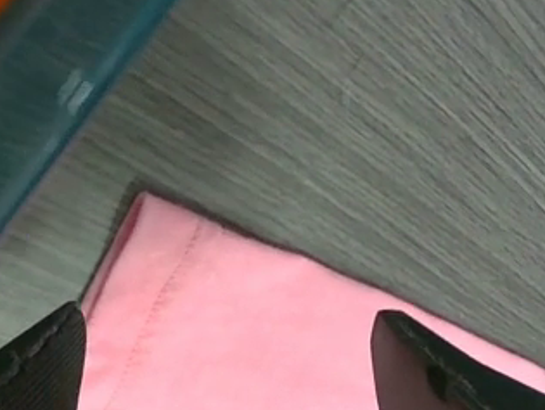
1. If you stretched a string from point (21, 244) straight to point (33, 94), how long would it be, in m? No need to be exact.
~0.04 metres
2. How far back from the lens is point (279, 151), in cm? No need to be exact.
~19 centimetres
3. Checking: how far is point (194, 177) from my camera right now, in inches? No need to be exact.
~7 inches
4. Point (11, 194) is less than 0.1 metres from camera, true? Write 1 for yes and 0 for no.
0
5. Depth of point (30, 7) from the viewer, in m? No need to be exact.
~0.14 metres
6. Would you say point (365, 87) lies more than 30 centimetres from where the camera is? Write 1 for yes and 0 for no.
0
